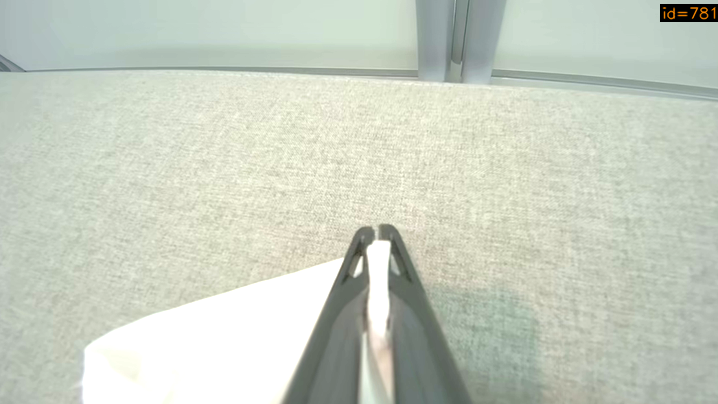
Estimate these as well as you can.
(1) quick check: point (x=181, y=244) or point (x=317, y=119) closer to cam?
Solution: Point (x=181, y=244) is closer to the camera.
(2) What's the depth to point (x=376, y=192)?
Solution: About 5.8 inches from the camera.
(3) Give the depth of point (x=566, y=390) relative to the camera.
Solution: It's roughly 4.1 inches from the lens.
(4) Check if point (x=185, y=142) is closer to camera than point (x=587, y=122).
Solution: no
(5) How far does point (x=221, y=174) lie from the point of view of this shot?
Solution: 6.4 inches, roughly.
